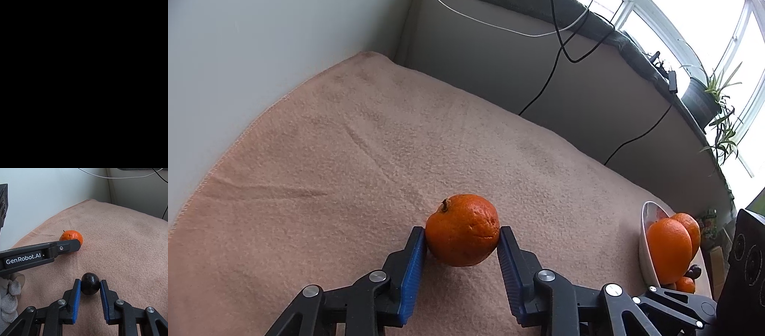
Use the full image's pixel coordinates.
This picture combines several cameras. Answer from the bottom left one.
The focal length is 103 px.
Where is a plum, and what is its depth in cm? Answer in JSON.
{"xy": [90, 285], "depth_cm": 11.7}
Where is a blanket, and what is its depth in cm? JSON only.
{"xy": [138, 244], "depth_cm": 16.6}
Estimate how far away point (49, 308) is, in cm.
7.0
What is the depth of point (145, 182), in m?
0.253
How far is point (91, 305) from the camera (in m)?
0.121
